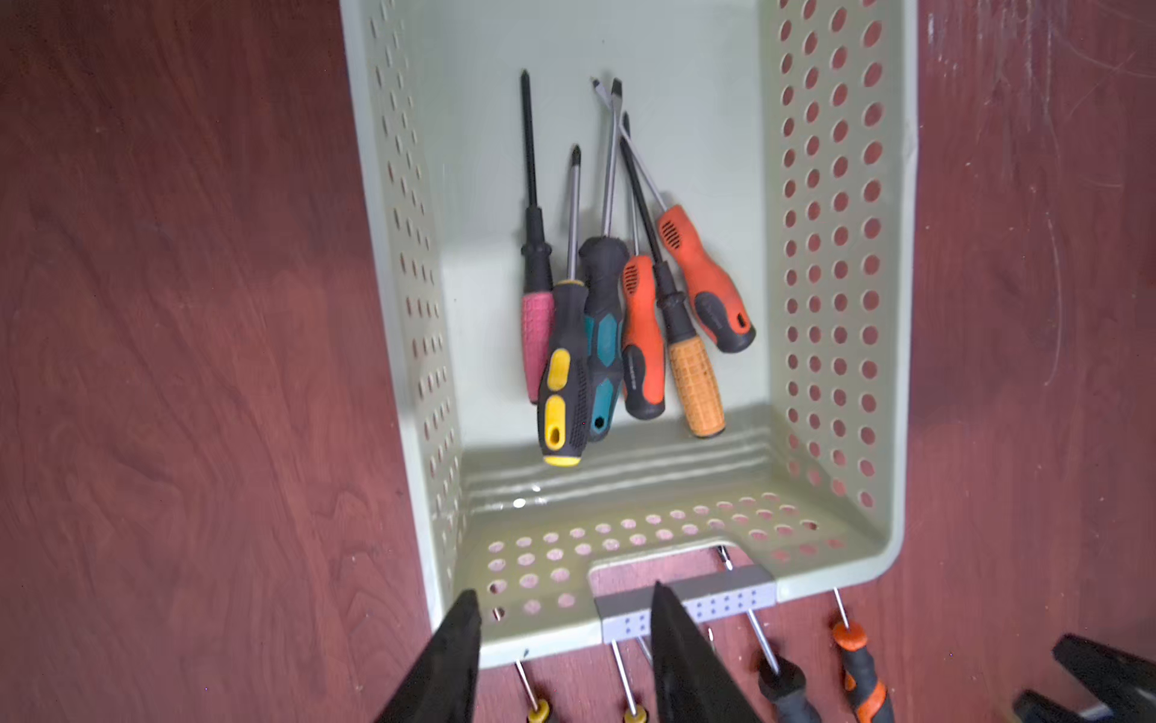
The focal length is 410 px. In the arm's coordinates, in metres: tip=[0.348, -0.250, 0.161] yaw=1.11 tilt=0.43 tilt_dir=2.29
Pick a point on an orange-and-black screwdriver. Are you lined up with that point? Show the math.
Orange-and-black screwdriver: at (644, 359)
Where the gripper would land: (529, 440)
Offset right in the picture ≈ 0.061 m
Offset up in the picture ≈ 0.045 m
Picture right, in the arm's axes = (cos(yaw), sin(yaw)) = (cos(1.11), sin(1.11)) = (0.445, 0.896)
Picture up, in the arm's axes = (-sin(yaw), cos(yaw)) = (-0.896, 0.445)
Move = offset right × picture right + offset up × picture up = 0.061 × (0.445, 0.896) + 0.045 × (-0.896, 0.445) = (-0.013, 0.075) m
Goal = tip + move = (0.348, -0.250) + (-0.013, 0.075) = (0.335, -0.175) m
Distance to move = √((-0.013)² + 0.075²) = 0.076 m
Lined up (within 0.02 m)? 0.076 ≥ 0.02, so no
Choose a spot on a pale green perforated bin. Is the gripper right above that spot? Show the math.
Pale green perforated bin: at (768, 94)
Where the gripper would land: (529, 440)
Offset right in the picture ≈ 0.140 m
Offset up in the picture ≈ 0.187 m
Picture right, in the arm's axes = (cos(yaw), sin(yaw)) = (cos(1.11), sin(1.11)) = (0.445, 0.896)
Picture up, in the arm's axes = (-sin(yaw), cos(yaw)) = (-0.896, 0.445)
Move = offset right × picture right + offset up × picture up = 0.140 × (0.445, 0.896) + 0.187 × (-0.896, 0.445) = (-0.105, 0.209) m
Goal = tip + move = (0.348, -0.250) + (-0.105, 0.209) = (0.243, -0.041) m
Distance to move = √((-0.105)² + 0.209²) = 0.234 m
Lined up (within 0.02 m)? 0.234 ≥ 0.02, so no
